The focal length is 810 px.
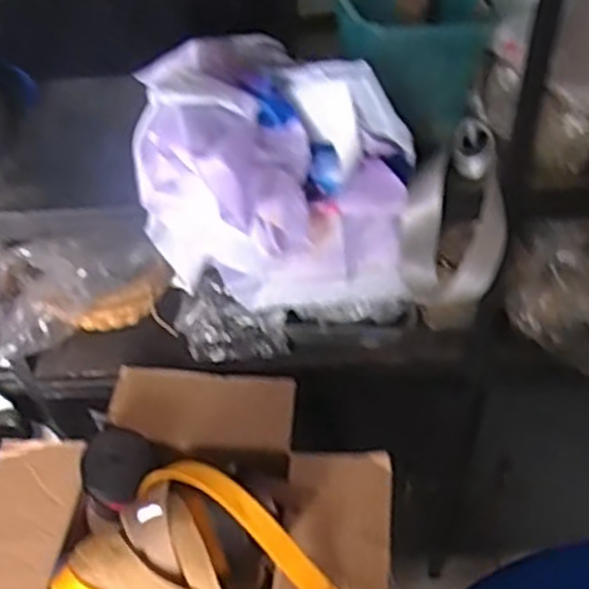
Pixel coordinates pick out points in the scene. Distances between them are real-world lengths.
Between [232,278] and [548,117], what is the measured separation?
0.352 metres

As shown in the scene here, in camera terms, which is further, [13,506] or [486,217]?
[13,506]

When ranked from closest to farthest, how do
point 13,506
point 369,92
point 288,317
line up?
point 369,92
point 13,506
point 288,317

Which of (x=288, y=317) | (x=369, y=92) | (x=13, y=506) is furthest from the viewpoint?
(x=288, y=317)

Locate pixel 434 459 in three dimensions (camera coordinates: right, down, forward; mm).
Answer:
(211, 249, 1218)

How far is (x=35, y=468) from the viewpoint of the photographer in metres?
0.897

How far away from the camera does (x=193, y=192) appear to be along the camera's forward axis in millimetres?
765

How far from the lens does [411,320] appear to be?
992mm

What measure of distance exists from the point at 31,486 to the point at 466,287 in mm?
514

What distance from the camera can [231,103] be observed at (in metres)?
0.754

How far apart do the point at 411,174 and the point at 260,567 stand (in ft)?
1.373

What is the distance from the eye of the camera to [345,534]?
2.658ft

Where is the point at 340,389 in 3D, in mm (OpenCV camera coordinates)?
(69, 143, 1222)

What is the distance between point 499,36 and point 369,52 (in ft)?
0.437

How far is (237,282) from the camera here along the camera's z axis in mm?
863

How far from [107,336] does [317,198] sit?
39.7cm

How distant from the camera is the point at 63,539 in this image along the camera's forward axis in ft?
2.758

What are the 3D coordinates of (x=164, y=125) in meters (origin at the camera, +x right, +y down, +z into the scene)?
(-0.118, -0.153, 0.745)

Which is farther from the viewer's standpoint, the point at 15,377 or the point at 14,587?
the point at 15,377

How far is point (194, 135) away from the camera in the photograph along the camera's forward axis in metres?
0.727

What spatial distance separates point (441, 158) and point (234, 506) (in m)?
0.392

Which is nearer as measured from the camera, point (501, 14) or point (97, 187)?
point (501, 14)

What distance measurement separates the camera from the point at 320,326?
3.207 ft
